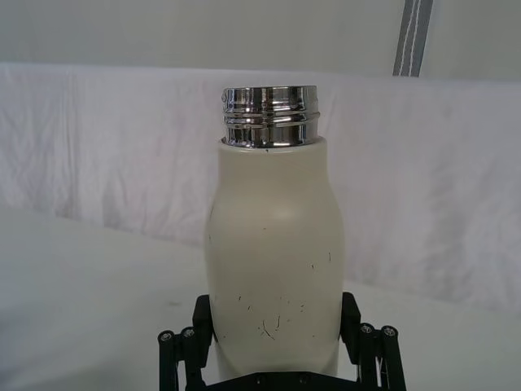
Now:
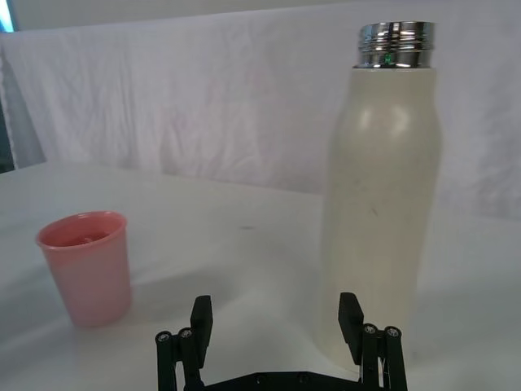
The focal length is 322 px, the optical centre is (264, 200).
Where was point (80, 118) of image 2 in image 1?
[19, 157]
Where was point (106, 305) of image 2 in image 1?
out of view
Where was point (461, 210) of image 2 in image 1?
[409, 285]
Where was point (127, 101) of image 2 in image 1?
[71, 144]
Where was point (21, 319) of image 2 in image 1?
out of view
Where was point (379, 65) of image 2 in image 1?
moved
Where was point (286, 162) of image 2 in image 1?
hidden
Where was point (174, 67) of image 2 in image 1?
[124, 114]
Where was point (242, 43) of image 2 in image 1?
[195, 98]
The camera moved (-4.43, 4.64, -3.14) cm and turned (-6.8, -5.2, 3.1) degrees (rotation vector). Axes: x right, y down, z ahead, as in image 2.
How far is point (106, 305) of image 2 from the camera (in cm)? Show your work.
In image 1: out of view, so can't triangulate
Depth by eye ≈ 27.3 cm
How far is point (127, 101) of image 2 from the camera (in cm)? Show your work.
In image 1: (71, 144)
Lens distortion: small
Corrected for the turn = (71, 144) rotated by (6.8, 5.2, -3.1) degrees = (101, 117)
Disparity in x = 101 − 127 = -26 px
Pixels from centre = 101 − 264 = -163 px
Depth = (focal length × move right − pixels from centre × move ahead) ÷ disparity = (322 × (-4.43) − (-163) × (-3.14)) ÷ (-26) = (-1426.46 − 511.82) ÷ (-26) = -1938.28 ÷ (-26) = 74.5 cm
